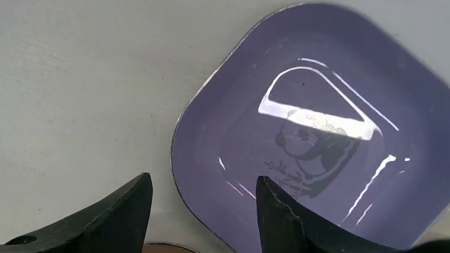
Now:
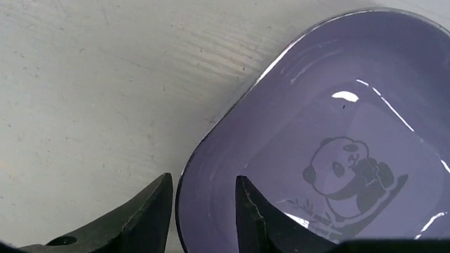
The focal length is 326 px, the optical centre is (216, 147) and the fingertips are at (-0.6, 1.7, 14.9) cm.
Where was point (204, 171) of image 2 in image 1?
[194, 138]
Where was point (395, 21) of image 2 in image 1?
[327, 10]
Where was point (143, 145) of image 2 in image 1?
[147, 122]
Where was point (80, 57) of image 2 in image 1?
[98, 57]
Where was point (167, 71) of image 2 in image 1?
[164, 64]
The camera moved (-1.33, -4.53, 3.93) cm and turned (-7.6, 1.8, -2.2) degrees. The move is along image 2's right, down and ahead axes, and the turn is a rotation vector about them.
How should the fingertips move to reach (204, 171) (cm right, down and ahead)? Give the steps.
Same point in image 1: (194, 138)
Lens distortion: small
Corrected for the turn = (194, 138) rotated by (7.6, -1.8, 2.2) degrees = (185, 93)
Shift in y = 93 - 171 = -78 px
Pixels from centre = 93 - 147 = -54 px
Depth = (focal length * move down - pixels from centre * move ahead) / shift = (326 * (-4.53) - (-54) * 3.93) / (-78) = (-1476.78 - (-212.22)) / (-78) = -1264.56 / (-78) = 16.2 cm
Right of the camera = (x - centre x) * depth / focal length = (204 - 216) * 16.2 / 326 = -0.6 cm
Down from the camera = (y - centre y) * depth / focal length = (171 - 147) * 16.2 / 326 = 1.2 cm
From the fingertips = (right, down, depth) - fingertips = (-0.6, 1.2, 16.2) - (-0.6, 1.7, 14.9) = (0.0, -0.5, 1.3) cm
Between the fingers? maybe
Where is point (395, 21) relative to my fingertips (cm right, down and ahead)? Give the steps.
Same point in image 1: (327, 10)
Lens distortion: small
Corrected for the turn = (327, 10) rotated by (7.6, -1.8, 2.2) degrees = (329, -38)
Shift in x = 329 - 395 = -66 px
Pixels from centre = 329 - 216 = 113 px
Depth = (focal length * move right - pixels from centre * move ahead) / shift = (326 * (-1.33) - 113 * 3.93) / (-66) = (-433.58 - 444.09) / (-66) = -877.67 / (-66) = 13.3 cm
Right of the camera = (x - centre x) * depth / focal length = (395 - 216) * 13.3 / 326 = 7.3 cm
Down from the camera = (y - centre y) * depth / focal length = (21 - 147) * 13.3 / 326 = -5.1 cm
From the fingertips = (right, down, depth) - fingertips = (7.3, -5.1, 13.3) - (-0.6, 1.7, 14.9) = (7.9, -6.8, -1.6) cm
Between the fingers? no
